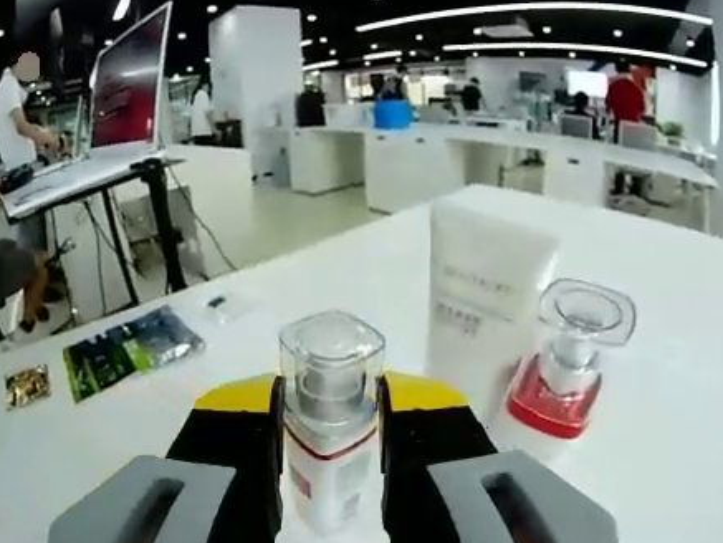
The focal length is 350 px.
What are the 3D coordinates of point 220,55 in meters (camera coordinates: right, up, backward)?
(-1.841, 2.830, -3.709)

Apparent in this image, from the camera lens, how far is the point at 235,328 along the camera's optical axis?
1.226 ft

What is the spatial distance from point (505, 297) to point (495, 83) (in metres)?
6.23

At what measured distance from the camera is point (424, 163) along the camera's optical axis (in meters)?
2.63

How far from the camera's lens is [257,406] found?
9.1cm

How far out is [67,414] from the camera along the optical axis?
22.0 centimetres

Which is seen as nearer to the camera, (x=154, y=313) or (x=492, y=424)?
(x=492, y=424)

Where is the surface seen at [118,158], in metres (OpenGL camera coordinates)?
(-0.371, 0.163, -0.420)

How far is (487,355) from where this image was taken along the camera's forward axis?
13.6cm

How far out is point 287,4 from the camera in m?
3.85

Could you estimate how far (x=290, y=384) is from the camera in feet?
0.34

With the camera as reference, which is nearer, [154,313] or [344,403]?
[344,403]

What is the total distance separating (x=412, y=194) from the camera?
2807mm

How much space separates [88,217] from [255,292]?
1438 mm

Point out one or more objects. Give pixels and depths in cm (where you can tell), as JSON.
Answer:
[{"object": "small bottle", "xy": [331, 429], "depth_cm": 9.9}, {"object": "green packet", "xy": [129, 348], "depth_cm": 31.8}, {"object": "red-based bottle", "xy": [569, 368], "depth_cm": 10.4}, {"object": "small brown packet", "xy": [30, 384]}, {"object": "white box", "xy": [480, 298], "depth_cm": 13.4}]

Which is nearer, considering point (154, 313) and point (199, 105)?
point (154, 313)

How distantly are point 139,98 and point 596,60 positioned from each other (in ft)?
21.59

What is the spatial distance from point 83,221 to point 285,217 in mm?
1916
